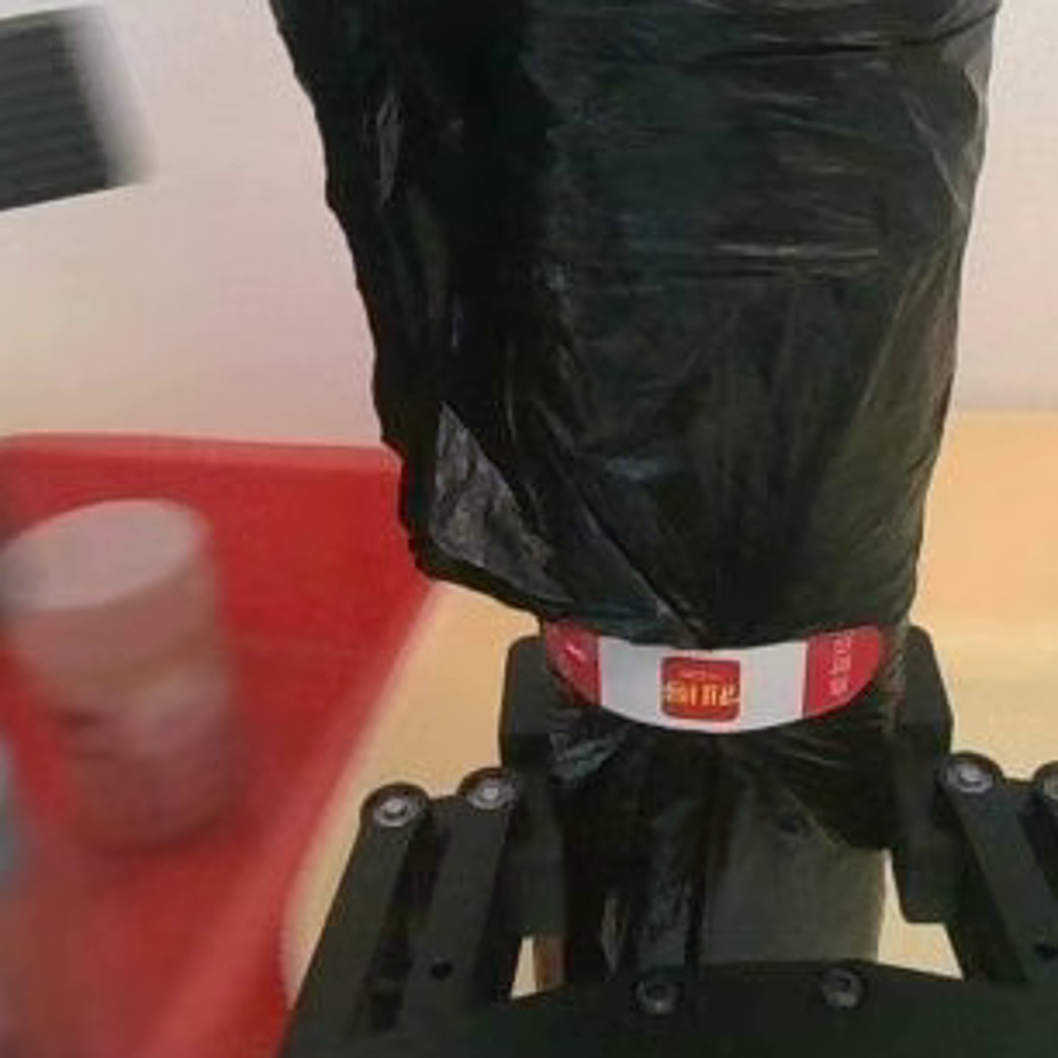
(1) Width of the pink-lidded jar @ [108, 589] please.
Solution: My estimate is 1.8 inches.
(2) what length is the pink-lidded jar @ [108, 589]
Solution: I'd put the pink-lidded jar @ [108, 589] at 3.5 inches.
